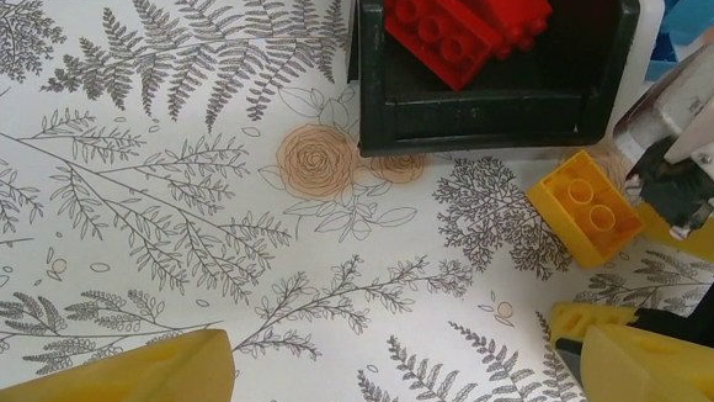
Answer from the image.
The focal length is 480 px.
For the fingertips to be even with the black bin seen at (493, 112), the arm must advance 14.0 centimeters.
